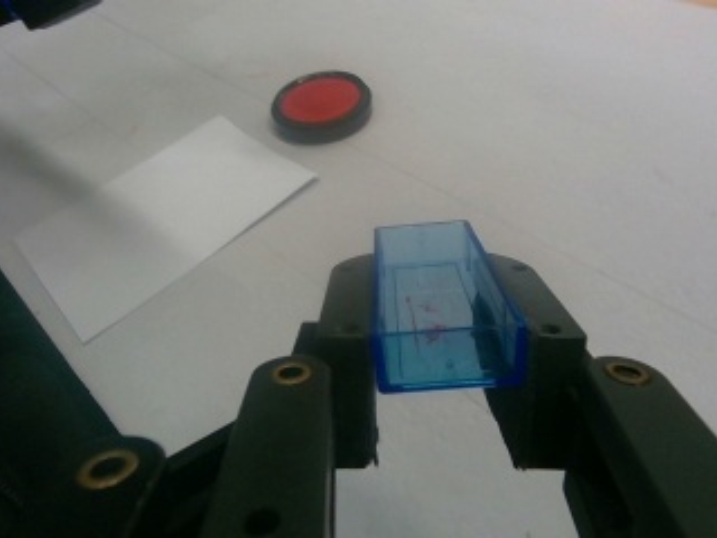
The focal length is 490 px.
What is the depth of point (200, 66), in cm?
40.4
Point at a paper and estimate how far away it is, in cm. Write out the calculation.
Location: (126, 240)
Edges: (50, 290), (262, 148)
Size in the image = √((262 − 50)² + (290 − 148)²) = 255 px
Actual size ≈ 14.8 cm
Distance = focal length × actual size ÷ size in the image = 490 × 14.8 ÷ 255 = 28.4 cm
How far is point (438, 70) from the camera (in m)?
0.365
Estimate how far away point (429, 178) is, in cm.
28.9
